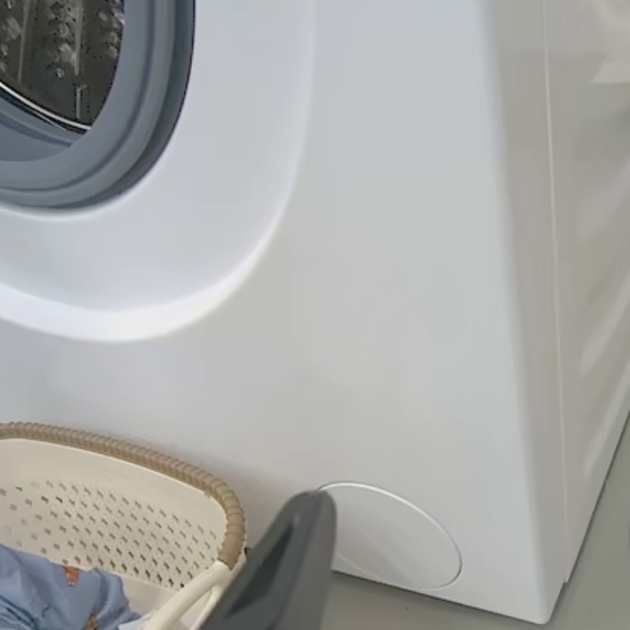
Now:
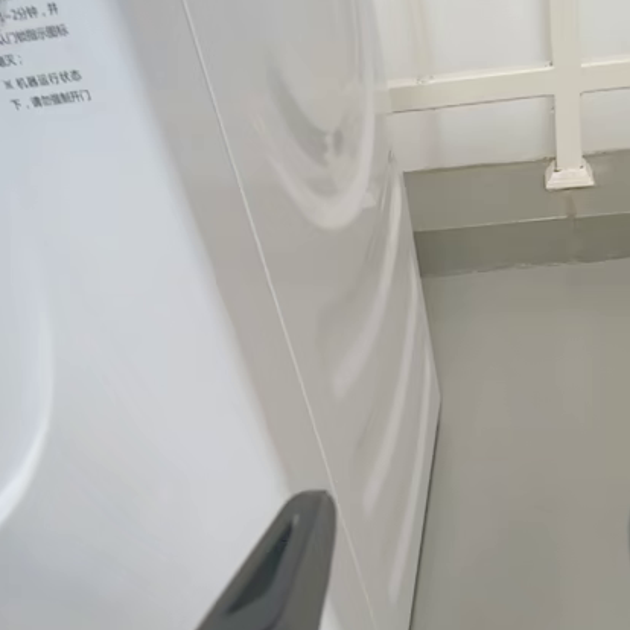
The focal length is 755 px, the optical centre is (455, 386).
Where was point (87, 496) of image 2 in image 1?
[312, 285]
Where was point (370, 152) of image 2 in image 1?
out of view
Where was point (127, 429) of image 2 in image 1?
[364, 215]
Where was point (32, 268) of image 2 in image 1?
[301, 9]
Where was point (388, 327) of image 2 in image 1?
out of view
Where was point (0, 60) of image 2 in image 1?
out of view
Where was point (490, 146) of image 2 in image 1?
out of view
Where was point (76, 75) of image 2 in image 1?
out of view
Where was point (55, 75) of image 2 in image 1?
out of view
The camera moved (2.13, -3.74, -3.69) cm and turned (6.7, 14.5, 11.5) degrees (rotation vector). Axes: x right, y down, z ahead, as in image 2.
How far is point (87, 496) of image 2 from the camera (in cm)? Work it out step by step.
In image 1: (312, 285)
Lens distortion: small
Corrected for the turn = (312, 285) rotated by (-6.7, -14.5, -11.5) degrees = (92, 422)
Shift in y = 422 - 496 = -74 px
Pixels from centre = 422 - 386 = 36 px
Depth = (focal length * move down - pixels from centre * move ahead) / shift = (755 * (-3.74) - 36 * (-3.69)) / (-74) = (-2823.7 - (-132.84)) / (-74) = -2690.86 / (-74) = 36.4 cm
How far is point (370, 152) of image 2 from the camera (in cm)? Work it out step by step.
In image 1: out of view, so can't triangulate
Depth ≈ 52.7 cm
